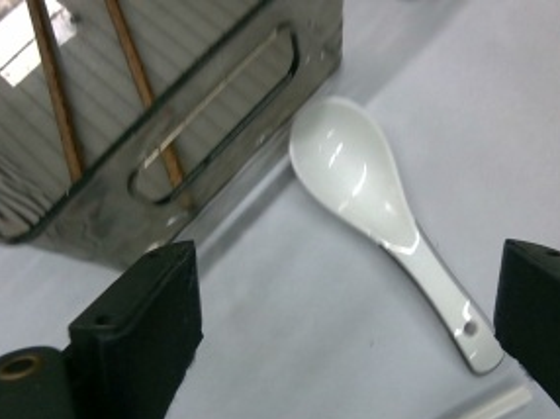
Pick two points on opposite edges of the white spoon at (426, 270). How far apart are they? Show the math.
True size ≈ 13.7 cm
Opposite edges: (305, 108), (496, 363)
Size in the image = √((496 - 305)² + (363 - 108)²) = 319 px
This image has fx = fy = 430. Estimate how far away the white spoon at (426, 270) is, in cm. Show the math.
Distance = focal length · true size / size in the image = 430 · 13.7 / 319 = 18.5 cm
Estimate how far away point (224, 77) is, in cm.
14.3
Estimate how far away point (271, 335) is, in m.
0.187
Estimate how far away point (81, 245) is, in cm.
14.5
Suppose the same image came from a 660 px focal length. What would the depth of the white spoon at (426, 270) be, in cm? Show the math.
Distance = focal length · true size / size in the image = 660 · 13.7 / 319 = 28.3 cm
